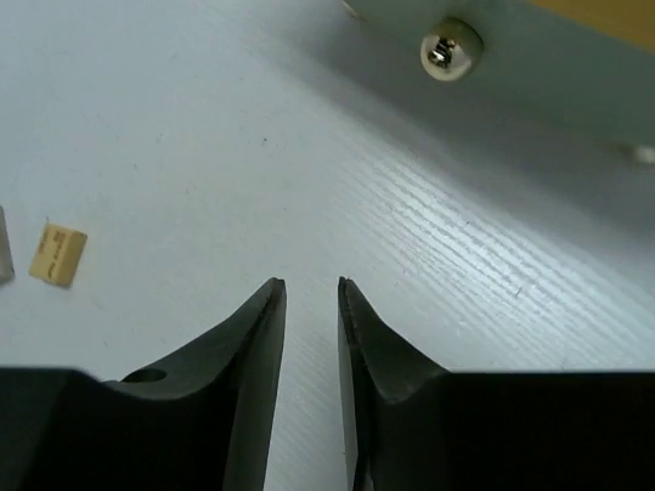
Tell me the distance from the viewpoint to point (349, 56). No need to be exact.
0.26 m.

Compute the depth of point (21, 342) in camera coordinates. No need to be exact.
0.29 m.

Between point (58, 355) and point (436, 184), what's closest to the camera?
Point (436, 184).

How far away does point (552, 95) sit from the point where this was shot? No need to be exact.
0.18 m.

what's the real distance point (436, 184) to point (21, 342)
No need to be exact.
0.26 m.

What depth does the camera see point (551, 264) at? No need to be exact.
0.21 m.

is point (444, 197) closer than 0.15 m to the camera
True or false?
False.

